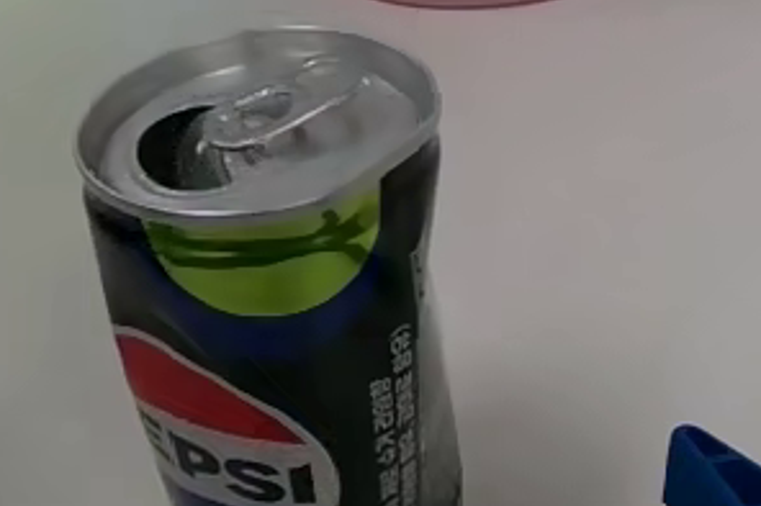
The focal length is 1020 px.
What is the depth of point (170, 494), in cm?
16.8
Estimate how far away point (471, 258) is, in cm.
27.3
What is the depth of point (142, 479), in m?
0.224
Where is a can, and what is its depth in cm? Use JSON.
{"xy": [284, 342], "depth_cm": 13.2}
